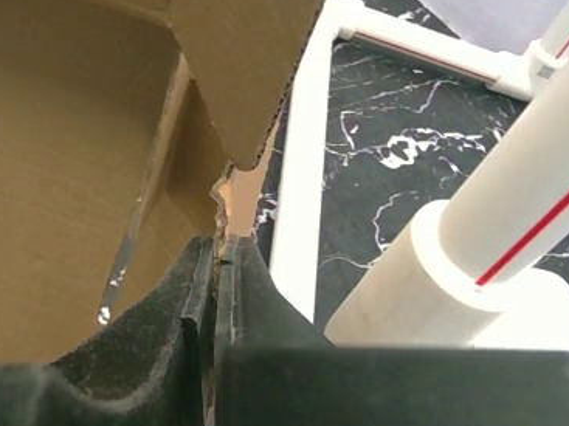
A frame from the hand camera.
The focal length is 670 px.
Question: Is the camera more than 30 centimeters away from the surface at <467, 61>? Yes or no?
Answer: Yes.

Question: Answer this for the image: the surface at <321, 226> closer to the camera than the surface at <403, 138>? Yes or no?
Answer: Yes.

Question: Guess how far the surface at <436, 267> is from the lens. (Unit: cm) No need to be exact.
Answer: 17 centimeters.

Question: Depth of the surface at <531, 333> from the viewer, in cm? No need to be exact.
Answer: The surface at <531, 333> sits about 19 centimeters away.

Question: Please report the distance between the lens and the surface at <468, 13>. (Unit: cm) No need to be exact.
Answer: It's roughly 62 centimeters from the lens.

